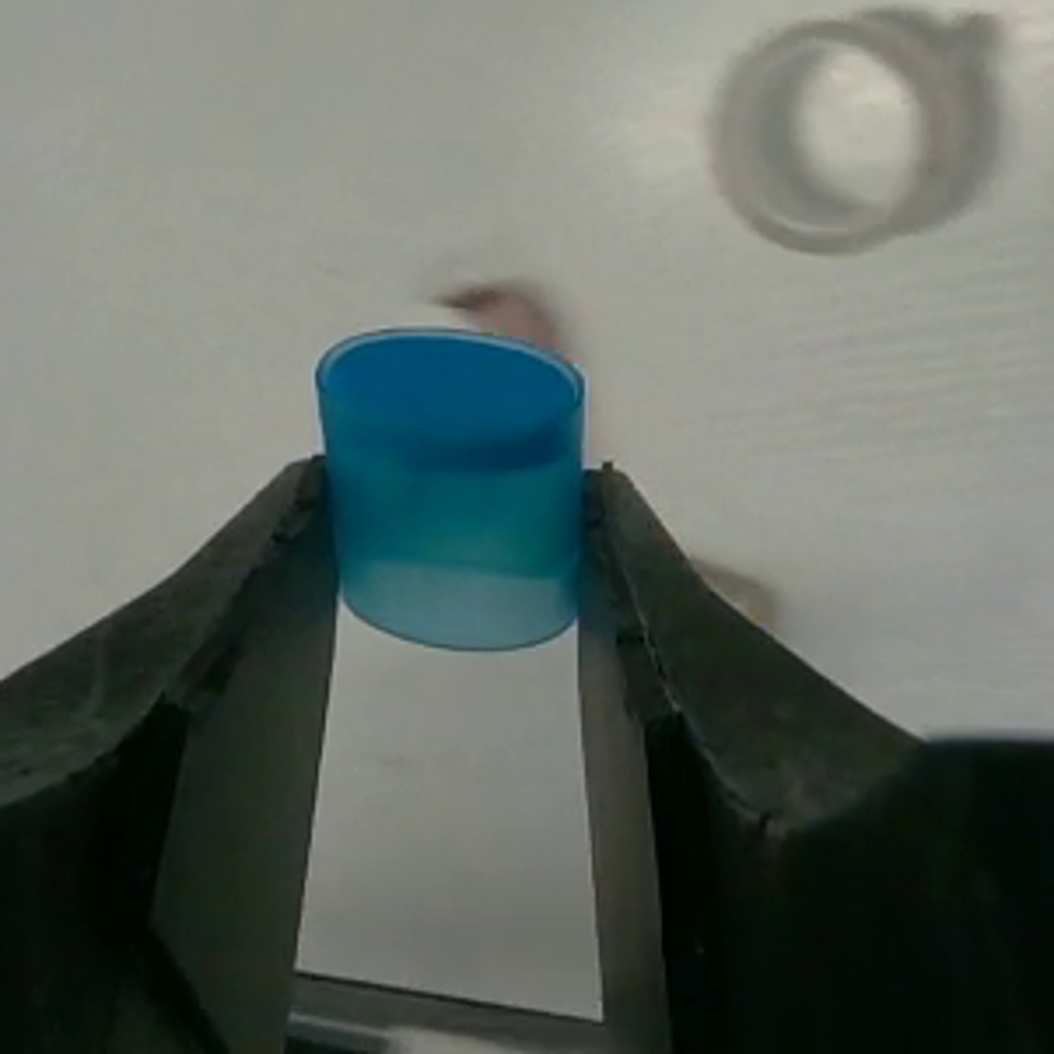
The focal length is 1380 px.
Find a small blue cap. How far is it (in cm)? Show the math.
Location: (453, 484)
Edges: (451, 330), (451, 649)
Span in pixels = 649 - 330 = 319 px
Physical span ~ 3.4 cm
Depth = focal length * physical span / span in pixels = 1380 * 3.4 / 319 = 14.7 cm
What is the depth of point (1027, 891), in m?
0.032
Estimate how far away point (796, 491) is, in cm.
32.3
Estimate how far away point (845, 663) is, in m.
0.327
